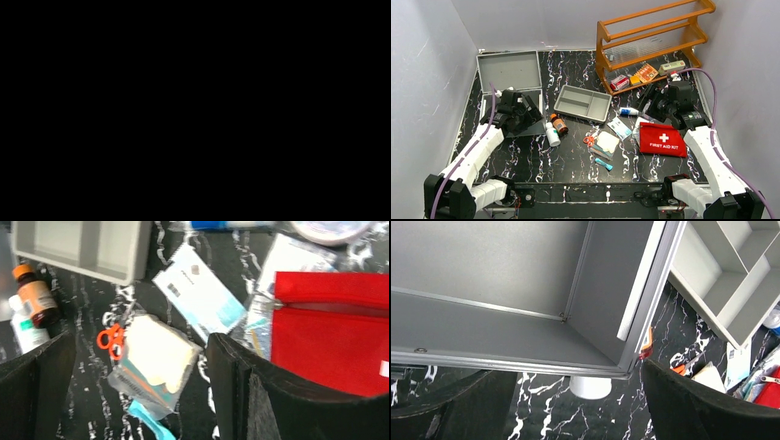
Input: gripper has to go right for the brown bottle at column 36, row 298? Yes or no?
Output: No.
Input: is the red pouch at column 335, row 339 on the gripper's right side
Yes or no?
Output: Yes.
Input: Forward distance along the gripper's pointing direction, fingertips to the brown bottle at column 36, row 298 in cm?
Output: About 20 centimetres.
Input: Figure out the distance from the fingertips to the soft white pack at column 152, row 362. (Unit: cm)
Output: About 21 centimetres.
